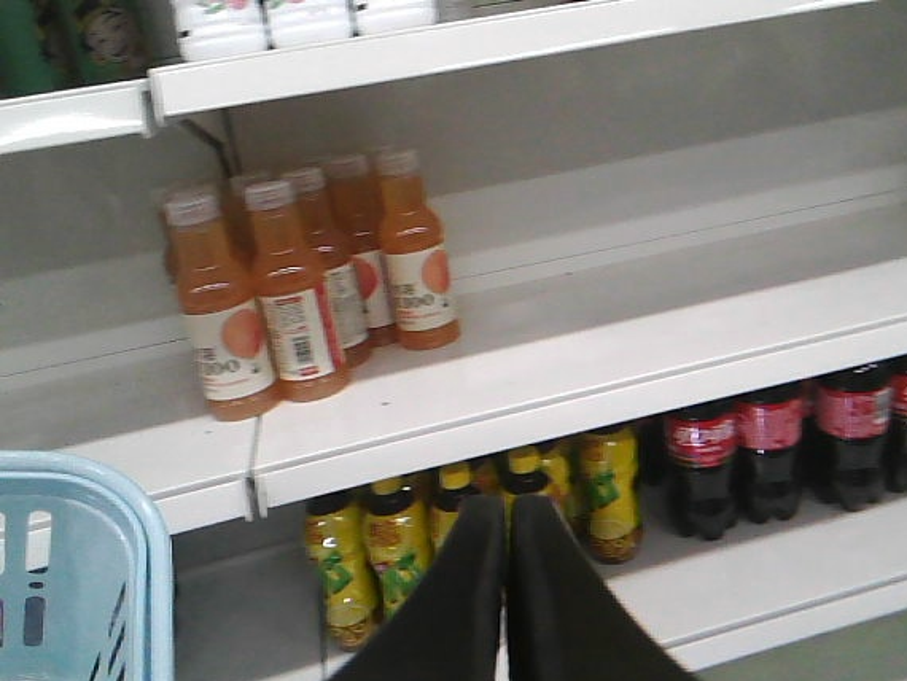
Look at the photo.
How far back from the lens is the basket? Report lengths in inches. Reply in plain English. 12.7 in from the camera.
In the wrist view, how should the gripper be shifted to sit in line with the basket? Report lengths in inches. Reply in plain English. 6.6 in left and 4.9 in down to line up with the basket.
